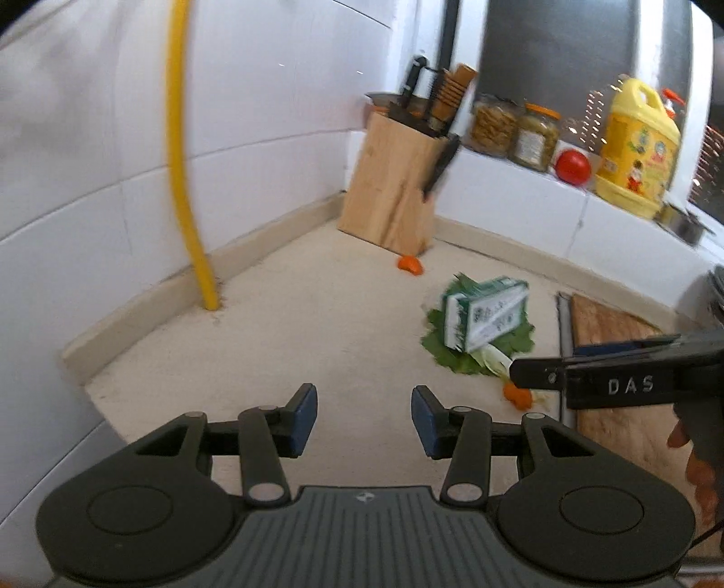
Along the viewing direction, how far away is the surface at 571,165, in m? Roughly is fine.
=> 0.46
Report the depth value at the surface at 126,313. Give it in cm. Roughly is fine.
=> 29
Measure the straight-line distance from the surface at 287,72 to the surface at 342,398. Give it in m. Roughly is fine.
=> 0.43
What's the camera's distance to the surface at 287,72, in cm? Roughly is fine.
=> 38
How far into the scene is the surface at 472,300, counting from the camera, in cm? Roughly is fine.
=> 32
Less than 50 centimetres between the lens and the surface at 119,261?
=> Yep
